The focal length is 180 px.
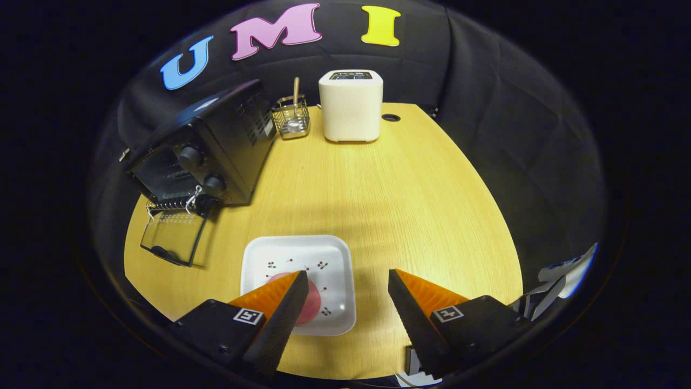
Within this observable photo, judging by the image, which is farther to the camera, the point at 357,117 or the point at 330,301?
the point at 357,117

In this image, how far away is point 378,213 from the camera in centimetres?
27.0

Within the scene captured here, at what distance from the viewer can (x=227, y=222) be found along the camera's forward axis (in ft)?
0.863

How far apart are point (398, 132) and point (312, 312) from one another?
47.4 centimetres

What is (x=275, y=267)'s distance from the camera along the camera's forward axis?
0.702 ft

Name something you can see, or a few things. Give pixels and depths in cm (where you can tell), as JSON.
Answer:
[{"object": "plate", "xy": [329, 259], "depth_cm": 22.4}, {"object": "rack", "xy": [292, 117], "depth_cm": 39.7}, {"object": "food", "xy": [312, 308]}, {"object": "table", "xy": [410, 205], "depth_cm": 27.9}, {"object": "oven", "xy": [200, 146]}]

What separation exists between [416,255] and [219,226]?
33.4cm

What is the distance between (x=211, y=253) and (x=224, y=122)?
0.794 feet

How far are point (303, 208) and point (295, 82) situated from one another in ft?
1.365

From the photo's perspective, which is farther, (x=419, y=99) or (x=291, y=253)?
(x=419, y=99)

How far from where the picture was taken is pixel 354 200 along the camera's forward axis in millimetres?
288

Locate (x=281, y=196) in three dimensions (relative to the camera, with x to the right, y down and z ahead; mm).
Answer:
(-122, -11, 299)

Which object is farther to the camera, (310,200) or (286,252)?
(310,200)

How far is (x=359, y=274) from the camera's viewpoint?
0.210m

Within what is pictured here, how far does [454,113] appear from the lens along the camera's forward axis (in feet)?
2.187

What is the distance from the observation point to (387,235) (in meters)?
0.246

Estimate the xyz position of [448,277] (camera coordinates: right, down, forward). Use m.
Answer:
(0.137, 0.122, 0.196)

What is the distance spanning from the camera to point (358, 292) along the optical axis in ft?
0.634
